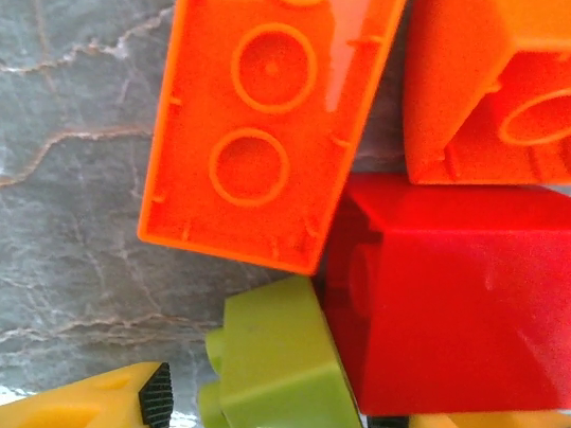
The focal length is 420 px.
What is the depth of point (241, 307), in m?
0.085
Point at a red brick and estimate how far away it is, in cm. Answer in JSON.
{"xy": [470, 303], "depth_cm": 5.9}
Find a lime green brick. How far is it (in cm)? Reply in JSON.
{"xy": [285, 380], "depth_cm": 6.3}
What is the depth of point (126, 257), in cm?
8.7
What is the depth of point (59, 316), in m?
0.091
